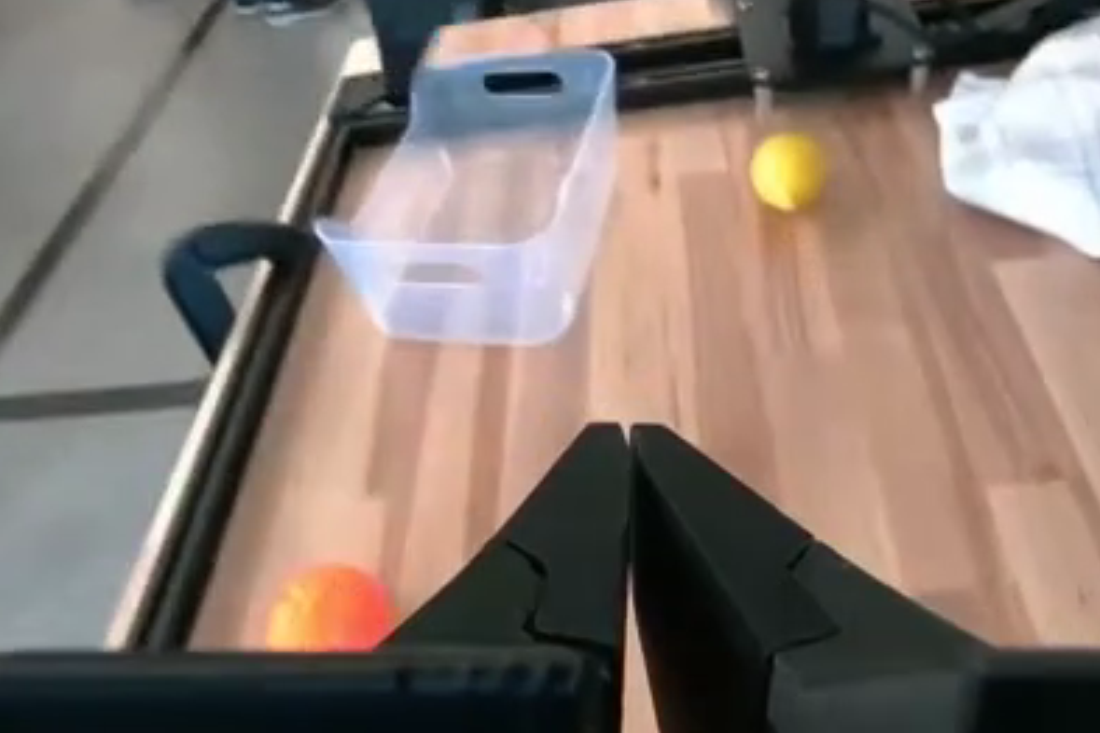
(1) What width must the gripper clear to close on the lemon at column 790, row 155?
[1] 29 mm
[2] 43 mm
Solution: 2
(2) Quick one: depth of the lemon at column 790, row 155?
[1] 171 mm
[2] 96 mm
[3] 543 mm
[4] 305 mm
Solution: 3
